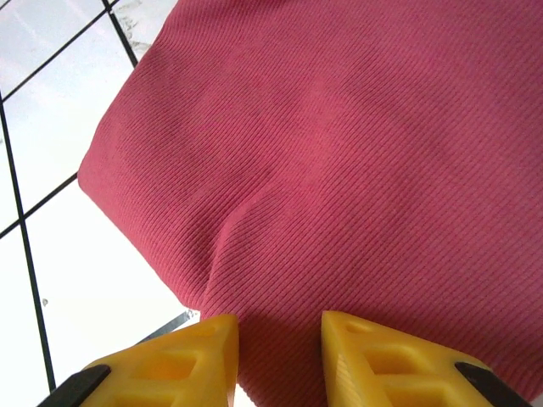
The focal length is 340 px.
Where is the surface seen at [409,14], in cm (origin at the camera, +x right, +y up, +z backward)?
(4.8, 6.7, -11.6)

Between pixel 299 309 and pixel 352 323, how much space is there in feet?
0.056

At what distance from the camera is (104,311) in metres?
0.147

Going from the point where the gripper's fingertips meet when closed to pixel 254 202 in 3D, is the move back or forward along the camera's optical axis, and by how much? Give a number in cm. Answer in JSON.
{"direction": "forward", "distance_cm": 2.0}

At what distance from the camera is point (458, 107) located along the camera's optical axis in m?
0.101

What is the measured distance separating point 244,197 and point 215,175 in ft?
0.046

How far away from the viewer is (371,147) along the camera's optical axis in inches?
4.04

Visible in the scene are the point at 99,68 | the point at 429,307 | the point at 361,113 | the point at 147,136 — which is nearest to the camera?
the point at 429,307

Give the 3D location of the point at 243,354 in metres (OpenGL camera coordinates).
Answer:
(-0.008, -0.041, -0.093)

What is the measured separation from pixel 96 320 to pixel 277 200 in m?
0.103

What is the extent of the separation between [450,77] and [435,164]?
30 millimetres

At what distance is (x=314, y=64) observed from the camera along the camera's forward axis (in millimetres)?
126

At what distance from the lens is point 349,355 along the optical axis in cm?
6.6

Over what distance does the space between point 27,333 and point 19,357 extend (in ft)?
0.035

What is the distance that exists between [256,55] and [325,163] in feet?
0.200

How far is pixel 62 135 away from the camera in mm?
193

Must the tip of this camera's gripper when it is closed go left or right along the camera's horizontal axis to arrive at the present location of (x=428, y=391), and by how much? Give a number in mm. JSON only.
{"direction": "right", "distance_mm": 25}

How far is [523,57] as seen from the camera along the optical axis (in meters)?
0.098

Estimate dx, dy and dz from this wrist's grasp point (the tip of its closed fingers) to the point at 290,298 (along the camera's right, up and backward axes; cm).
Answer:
(0.3, 0.9, -0.1)

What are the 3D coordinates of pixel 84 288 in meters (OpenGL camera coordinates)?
(-0.087, -0.038, -0.155)

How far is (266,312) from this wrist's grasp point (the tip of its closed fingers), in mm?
6

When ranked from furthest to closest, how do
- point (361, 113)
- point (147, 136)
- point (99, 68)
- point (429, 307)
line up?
point (99, 68)
point (147, 136)
point (361, 113)
point (429, 307)

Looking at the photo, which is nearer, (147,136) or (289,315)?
(289,315)

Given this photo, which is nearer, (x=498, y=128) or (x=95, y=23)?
(x=498, y=128)

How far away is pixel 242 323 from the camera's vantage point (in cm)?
9.5

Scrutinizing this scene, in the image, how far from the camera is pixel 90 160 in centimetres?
15.0

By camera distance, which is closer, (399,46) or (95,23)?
(399,46)
